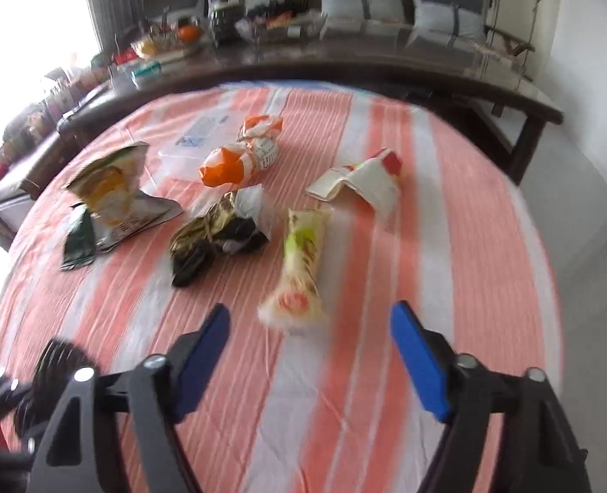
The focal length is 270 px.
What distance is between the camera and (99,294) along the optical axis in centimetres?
17.2

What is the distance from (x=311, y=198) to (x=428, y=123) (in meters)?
0.212

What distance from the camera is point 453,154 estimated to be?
0.255 meters

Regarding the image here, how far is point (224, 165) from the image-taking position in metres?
0.202

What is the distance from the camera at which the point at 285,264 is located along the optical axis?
0.153 meters

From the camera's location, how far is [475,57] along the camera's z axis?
1.713 ft

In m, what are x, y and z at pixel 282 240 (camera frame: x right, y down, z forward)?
(-0.016, -0.005, 0.196)

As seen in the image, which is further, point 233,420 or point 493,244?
point 493,244

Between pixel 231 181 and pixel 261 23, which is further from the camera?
pixel 261 23

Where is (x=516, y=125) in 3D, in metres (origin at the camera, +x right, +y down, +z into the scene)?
(1.423, -0.811, 1.208)

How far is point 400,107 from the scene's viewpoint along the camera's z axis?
31.0 centimetres

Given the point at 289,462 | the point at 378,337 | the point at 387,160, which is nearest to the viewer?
the point at 289,462

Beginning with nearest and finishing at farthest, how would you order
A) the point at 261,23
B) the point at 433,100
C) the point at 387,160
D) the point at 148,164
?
1. the point at 387,160
2. the point at 148,164
3. the point at 261,23
4. the point at 433,100

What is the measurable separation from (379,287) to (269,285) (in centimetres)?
7.3

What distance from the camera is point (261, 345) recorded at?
151 mm

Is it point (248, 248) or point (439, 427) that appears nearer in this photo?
point (439, 427)

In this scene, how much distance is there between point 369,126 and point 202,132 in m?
0.187

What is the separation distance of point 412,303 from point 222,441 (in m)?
0.146

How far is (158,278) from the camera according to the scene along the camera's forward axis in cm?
18.0

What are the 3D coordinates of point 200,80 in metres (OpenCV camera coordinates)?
(-0.195, -0.310, 0.399)

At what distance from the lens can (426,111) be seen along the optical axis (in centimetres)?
31.1

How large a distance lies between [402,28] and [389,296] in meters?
1.893

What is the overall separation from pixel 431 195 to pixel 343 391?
17.9 centimetres
